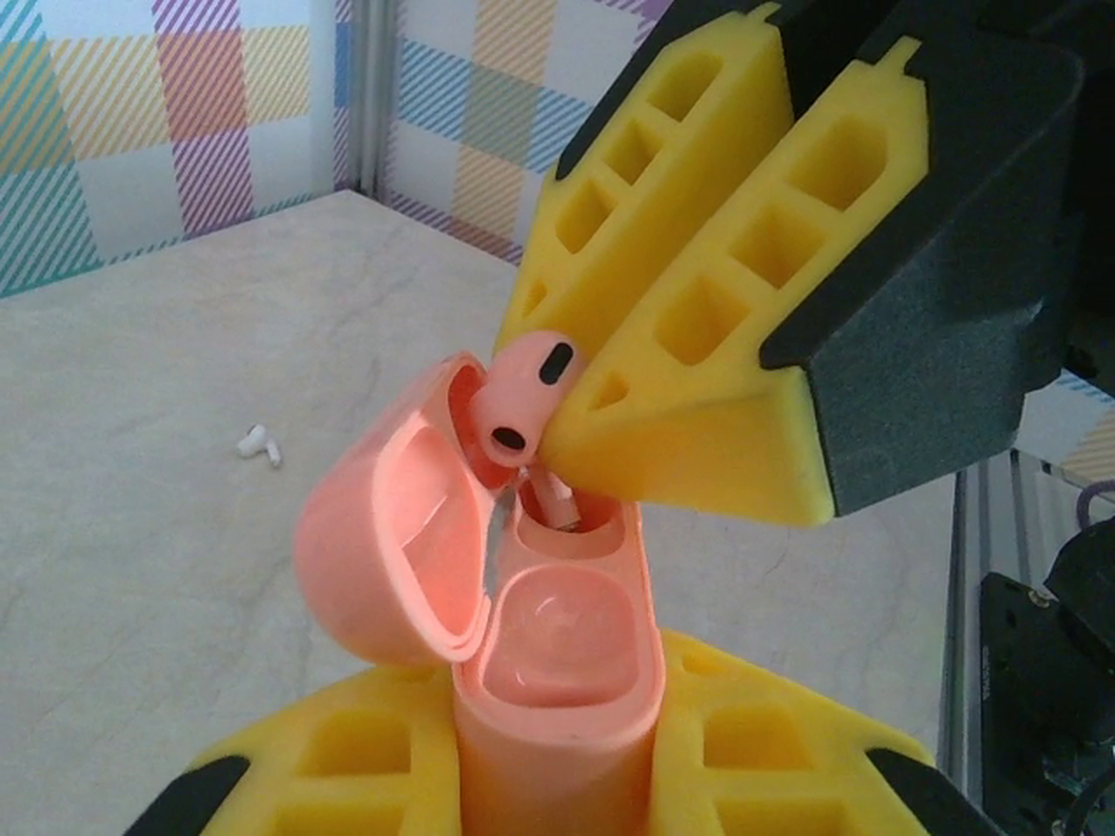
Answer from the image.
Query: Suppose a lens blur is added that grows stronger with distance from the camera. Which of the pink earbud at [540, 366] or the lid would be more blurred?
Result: the pink earbud
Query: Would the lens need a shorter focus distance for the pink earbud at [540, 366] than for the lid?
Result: no
